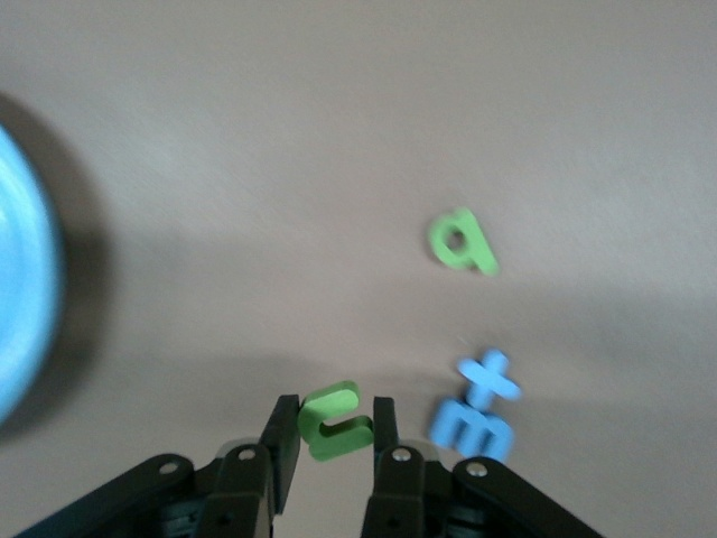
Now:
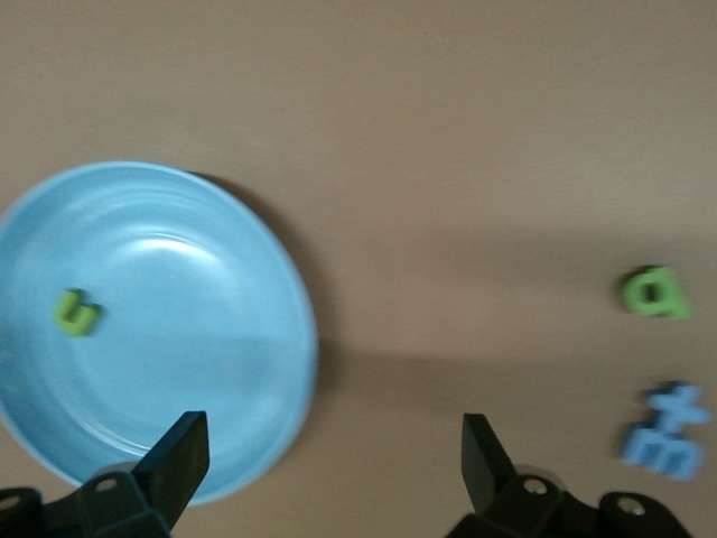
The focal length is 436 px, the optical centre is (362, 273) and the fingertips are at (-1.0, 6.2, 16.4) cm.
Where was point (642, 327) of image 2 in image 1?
[450, 281]
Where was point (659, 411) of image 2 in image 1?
[469, 382]
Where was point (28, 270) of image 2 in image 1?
out of view
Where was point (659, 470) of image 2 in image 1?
[470, 452]
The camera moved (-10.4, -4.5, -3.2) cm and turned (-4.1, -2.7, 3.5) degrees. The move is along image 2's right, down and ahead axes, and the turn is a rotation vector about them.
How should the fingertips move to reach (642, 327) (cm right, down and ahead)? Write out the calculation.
Same point in image 1: (450, 281)
Lens distortion: small
With the camera's turn undone = (450, 281) rotated by (4.1, 2.7, -3.5) degrees = (471, 244)
Shift in x = 471 − 642 = -171 px
Pixels from centre = 471 − 362 = 109 px
Depth = (focal length × move right − pixels from centre × move ahead) / shift = (436 × (-10.4) − 109 × (-3.2)) / (-171) = (-4534.4 − (-348.8)) / (-171) = -4185.6 / (-171) = 24.5 cm
Right of the camera ≈ 16.0 cm
Down from the camera ≈ 3.0 cm
Offset = (right, down, depth) − fingertips = (16.0, 3.0, 24.5) − (-1.0, 6.2, 16.4) = (17.0, -3.2, 8.1) cm
Would the fingertips close on that exact spot? no
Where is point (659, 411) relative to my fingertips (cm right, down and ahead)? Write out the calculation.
Same point in image 1: (469, 382)
Lens distortion: small
With the camera's turn undone = (469, 382) rotated by (4.1, 2.7, -3.5) degrees = (495, 343)
Shift in x = 495 − 659 = -164 px
Pixels from centre = 495 − 362 = 133 px
Depth = (focal length × move right − pixels from centre × move ahead) / shift = (436 × (-10.4) − 133 × (-3.2)) / (-164) = (-4534.4 − (-425.6)) / (-164) = -4108.8 / (-164) = 25.1 cm
Right of the camera ≈ 17.4 cm
Down from the camera ≈ 8.0 cm
Offset = (right, down, depth) − fingertips = (17.4, 8.0, 25.1) − (-1.0, 6.2, 16.4) = (18.4, 1.8, 8.7) cm
Would the fingertips close on that exact spot? no
